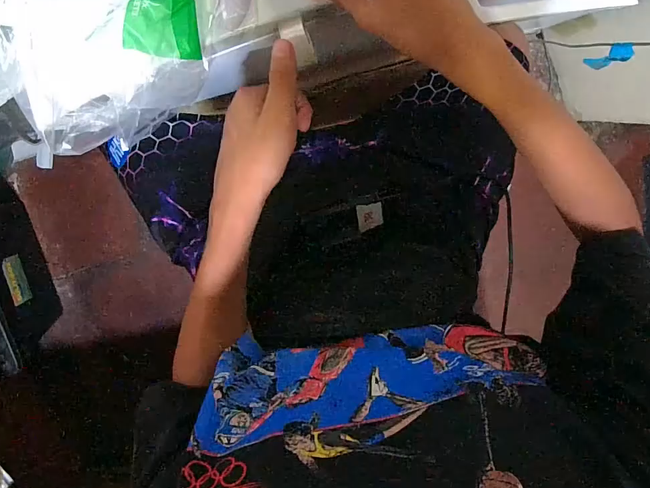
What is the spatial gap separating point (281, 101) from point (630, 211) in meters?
0.315

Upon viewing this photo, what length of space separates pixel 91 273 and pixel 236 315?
1.141 m

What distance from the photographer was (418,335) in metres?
0.344

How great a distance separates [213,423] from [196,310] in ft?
0.332

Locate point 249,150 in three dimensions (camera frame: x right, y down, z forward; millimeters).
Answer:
(-53, -65, 281)

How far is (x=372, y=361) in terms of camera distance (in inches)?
11.84

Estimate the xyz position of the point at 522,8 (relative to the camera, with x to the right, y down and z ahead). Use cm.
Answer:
(18.0, -20.7, 29.1)

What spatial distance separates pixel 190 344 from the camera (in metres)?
0.339

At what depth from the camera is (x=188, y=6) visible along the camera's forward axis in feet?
0.791

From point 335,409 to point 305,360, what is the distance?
72 millimetres

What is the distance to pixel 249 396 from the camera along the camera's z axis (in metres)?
0.301

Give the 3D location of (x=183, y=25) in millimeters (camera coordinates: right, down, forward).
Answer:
(-100, -155, 249)

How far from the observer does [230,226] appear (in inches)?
11.70

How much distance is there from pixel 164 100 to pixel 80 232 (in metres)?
1.163

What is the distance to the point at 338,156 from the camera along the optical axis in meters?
0.486

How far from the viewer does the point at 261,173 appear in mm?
286

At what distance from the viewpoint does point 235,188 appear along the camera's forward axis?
288mm
